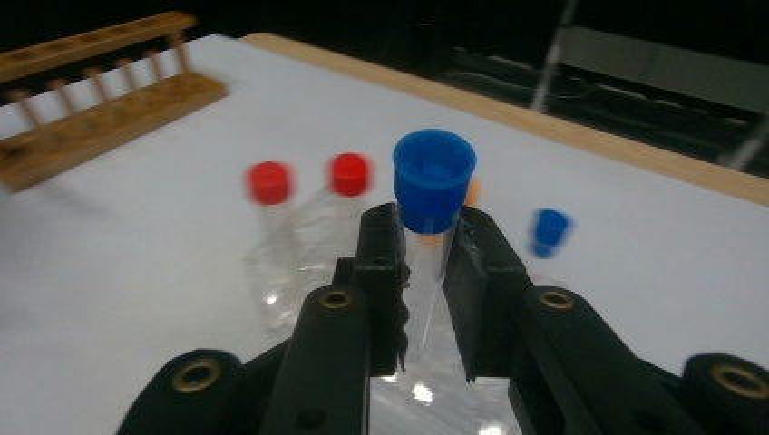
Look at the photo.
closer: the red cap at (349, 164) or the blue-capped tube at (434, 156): blue-capped tube
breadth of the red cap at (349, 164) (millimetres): 16
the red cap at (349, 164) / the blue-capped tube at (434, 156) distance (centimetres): 11.6
